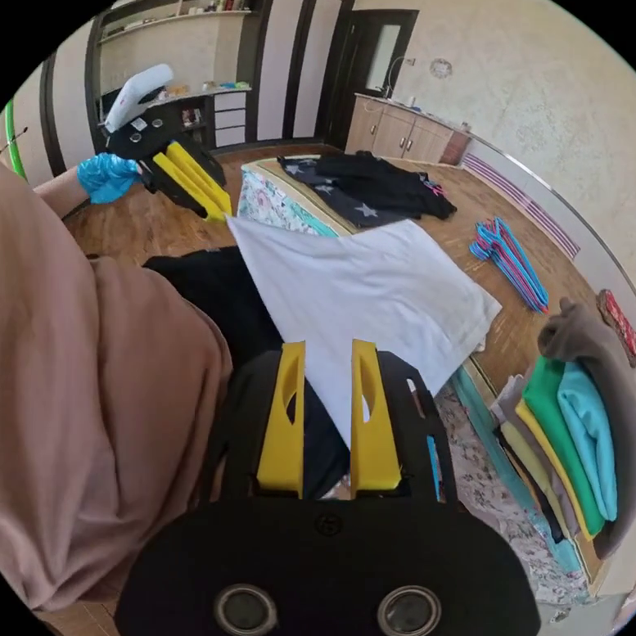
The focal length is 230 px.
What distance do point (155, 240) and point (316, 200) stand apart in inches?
50.19

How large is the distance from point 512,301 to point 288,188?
77.9 centimetres

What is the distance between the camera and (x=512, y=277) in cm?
60.4

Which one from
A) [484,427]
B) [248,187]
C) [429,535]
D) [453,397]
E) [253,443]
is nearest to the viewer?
[429,535]

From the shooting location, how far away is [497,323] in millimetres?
477

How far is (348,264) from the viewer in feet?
1.498

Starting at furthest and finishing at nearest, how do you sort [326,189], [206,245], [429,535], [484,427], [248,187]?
[206,245], [248,187], [326,189], [484,427], [429,535]

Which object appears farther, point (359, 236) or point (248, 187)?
point (248, 187)

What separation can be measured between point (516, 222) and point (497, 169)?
2.491 ft

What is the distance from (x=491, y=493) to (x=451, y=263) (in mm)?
625

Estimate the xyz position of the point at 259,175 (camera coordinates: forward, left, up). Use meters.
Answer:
(0.732, 0.211, 0.511)

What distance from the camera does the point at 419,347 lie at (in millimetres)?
373

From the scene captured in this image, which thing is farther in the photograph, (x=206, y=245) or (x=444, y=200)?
(x=206, y=245)

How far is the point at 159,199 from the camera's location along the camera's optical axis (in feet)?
5.308

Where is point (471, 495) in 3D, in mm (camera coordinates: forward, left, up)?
(435, -444, -496)

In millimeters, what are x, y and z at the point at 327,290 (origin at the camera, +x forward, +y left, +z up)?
(403, -16, 49)

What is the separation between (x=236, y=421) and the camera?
0.071m

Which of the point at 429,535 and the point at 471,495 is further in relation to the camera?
the point at 471,495

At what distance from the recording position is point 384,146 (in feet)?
6.007

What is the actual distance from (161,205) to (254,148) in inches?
64.94

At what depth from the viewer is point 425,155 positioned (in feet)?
5.192

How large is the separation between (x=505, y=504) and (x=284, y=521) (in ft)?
2.287

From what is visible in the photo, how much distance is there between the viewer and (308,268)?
1.366 feet
